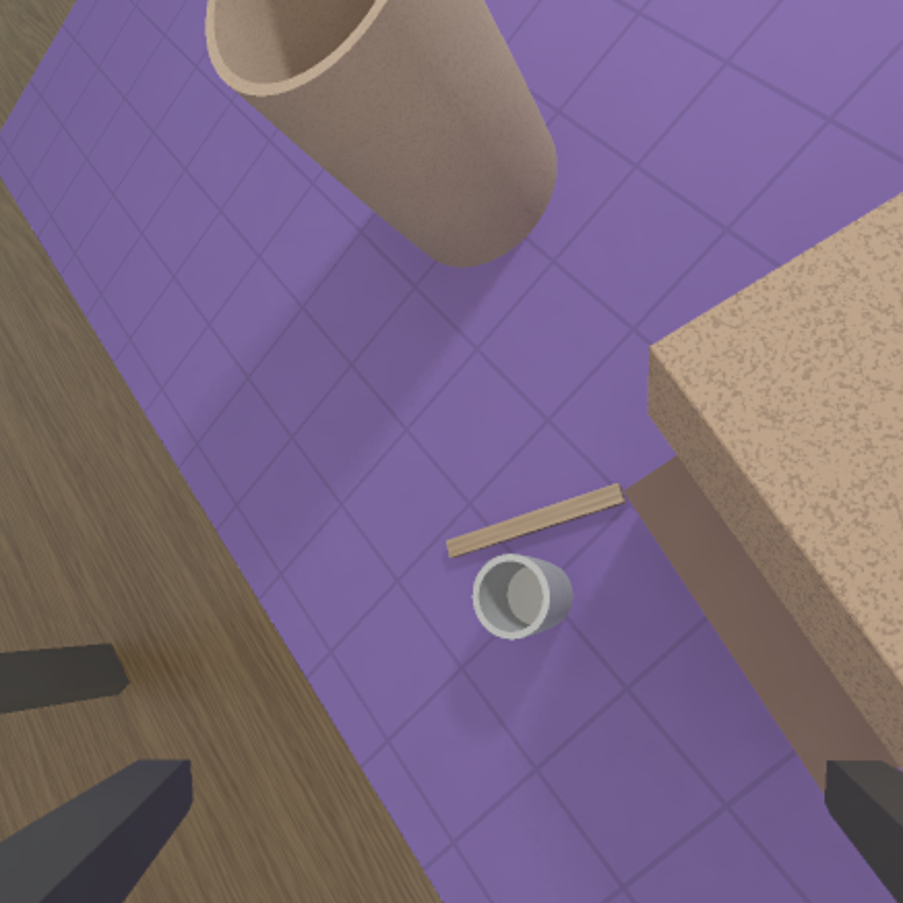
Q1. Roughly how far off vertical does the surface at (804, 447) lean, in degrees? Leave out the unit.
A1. 76

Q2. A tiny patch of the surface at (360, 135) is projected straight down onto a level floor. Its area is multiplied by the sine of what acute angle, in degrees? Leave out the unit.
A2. 0

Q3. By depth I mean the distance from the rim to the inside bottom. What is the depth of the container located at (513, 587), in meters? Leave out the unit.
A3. 0.027

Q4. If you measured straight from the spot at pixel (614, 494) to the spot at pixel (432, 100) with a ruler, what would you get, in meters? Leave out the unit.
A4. 0.166

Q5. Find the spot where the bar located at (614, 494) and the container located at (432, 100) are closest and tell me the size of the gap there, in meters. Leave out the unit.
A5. 0.131

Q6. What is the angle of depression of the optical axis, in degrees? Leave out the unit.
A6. 59

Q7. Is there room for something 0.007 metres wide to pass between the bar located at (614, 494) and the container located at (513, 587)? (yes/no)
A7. Yes.

